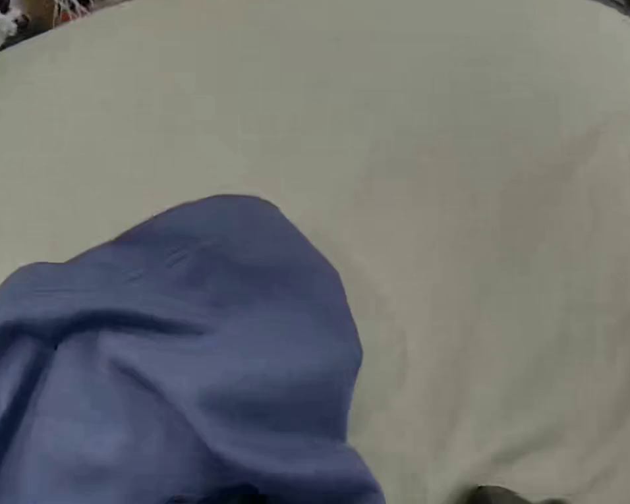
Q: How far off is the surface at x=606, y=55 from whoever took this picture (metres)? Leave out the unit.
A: 0.294
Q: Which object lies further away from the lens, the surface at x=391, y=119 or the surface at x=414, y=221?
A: surface at x=391, y=119
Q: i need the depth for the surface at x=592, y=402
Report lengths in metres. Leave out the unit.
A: 0.097
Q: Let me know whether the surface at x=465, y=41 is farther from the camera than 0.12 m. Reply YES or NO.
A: YES
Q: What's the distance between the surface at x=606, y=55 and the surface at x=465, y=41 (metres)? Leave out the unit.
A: 0.189
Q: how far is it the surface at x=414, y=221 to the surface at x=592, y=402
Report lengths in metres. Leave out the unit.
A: 0.098
